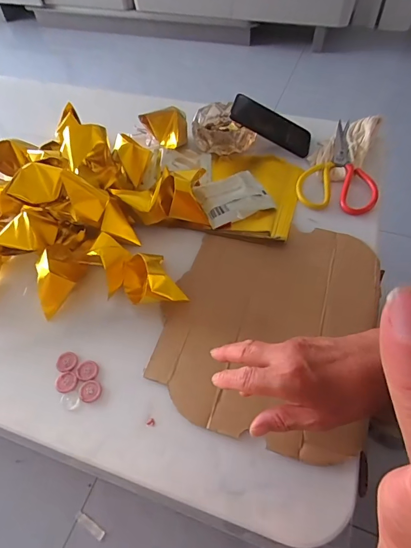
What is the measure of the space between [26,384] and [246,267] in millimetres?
321

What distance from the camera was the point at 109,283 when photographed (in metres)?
0.48

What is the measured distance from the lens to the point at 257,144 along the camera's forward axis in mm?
670

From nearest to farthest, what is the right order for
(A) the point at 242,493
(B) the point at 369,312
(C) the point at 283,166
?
(A) the point at 242,493 < (B) the point at 369,312 < (C) the point at 283,166

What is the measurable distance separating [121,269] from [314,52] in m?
1.92

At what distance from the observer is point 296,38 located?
6.885 feet

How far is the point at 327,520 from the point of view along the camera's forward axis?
333 mm

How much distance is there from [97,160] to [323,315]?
0.43m

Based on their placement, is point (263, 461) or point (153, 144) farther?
point (153, 144)

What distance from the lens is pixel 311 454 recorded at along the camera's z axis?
0.36 metres

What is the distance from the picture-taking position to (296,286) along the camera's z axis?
1.729 ft

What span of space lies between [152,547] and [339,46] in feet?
7.45

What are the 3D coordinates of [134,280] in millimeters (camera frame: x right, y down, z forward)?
(-98, 10, 497)

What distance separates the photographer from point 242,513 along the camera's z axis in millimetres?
340

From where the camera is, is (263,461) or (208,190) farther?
(208,190)

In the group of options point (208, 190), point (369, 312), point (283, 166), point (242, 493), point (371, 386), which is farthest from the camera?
point (283, 166)

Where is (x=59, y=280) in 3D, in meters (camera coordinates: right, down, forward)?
(-0.202, 0.008, 0.497)

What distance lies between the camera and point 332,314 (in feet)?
1.70

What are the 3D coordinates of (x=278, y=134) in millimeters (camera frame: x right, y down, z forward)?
(140, -268, 690)

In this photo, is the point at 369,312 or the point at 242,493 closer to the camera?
the point at 242,493

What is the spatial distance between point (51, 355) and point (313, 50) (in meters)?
2.04

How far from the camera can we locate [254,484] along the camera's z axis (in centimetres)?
35.2

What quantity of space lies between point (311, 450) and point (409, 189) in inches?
55.96
